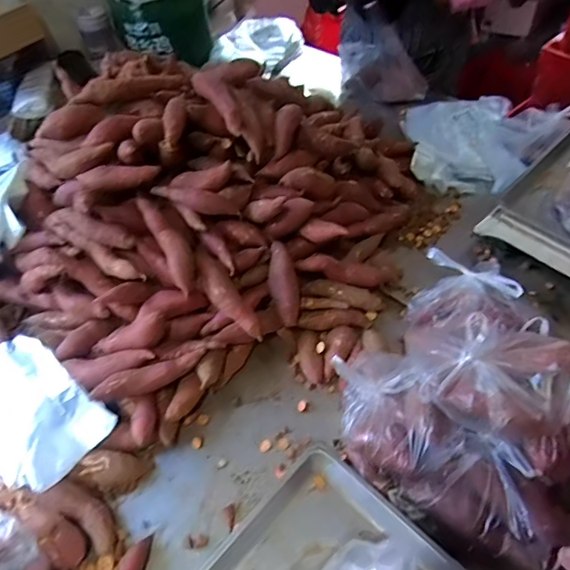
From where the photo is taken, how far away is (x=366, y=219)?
80.3 cm

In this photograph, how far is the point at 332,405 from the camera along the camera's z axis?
67.2 centimetres

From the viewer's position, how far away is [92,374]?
661 millimetres

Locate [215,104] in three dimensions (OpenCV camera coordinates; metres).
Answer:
(-0.113, -0.296, 0.723)

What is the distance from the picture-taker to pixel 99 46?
1.221 m

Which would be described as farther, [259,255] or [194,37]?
[194,37]

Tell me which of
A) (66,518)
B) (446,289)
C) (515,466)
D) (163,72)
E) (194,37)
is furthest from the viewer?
(194,37)

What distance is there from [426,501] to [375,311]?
31.2 centimetres

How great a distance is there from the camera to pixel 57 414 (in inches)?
25.14

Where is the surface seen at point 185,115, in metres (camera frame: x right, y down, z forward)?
(-0.158, -0.270, 0.703)

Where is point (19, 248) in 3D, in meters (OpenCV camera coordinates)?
(-0.436, -0.060, 0.727)

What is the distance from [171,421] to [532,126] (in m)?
0.895

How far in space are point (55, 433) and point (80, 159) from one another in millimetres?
415

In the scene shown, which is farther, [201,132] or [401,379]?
[201,132]

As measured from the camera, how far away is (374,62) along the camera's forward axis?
41.23 inches

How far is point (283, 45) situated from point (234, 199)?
2.627 feet

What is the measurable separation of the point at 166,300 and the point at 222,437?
22.3 cm

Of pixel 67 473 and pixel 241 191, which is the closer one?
pixel 67 473

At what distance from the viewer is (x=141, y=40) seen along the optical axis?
1194 mm

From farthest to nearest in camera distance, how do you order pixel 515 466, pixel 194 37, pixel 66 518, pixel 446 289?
pixel 194 37, pixel 446 289, pixel 66 518, pixel 515 466

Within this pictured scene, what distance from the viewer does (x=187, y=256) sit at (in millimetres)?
666

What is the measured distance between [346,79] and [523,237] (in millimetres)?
669

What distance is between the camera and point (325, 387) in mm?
682
